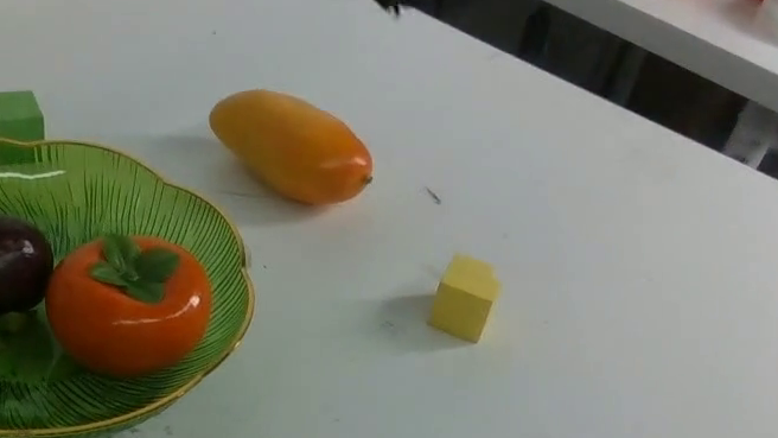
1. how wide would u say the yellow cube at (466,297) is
From the image, the width of the yellow cube at (466,297) is estimated at 3.6 centimeters.
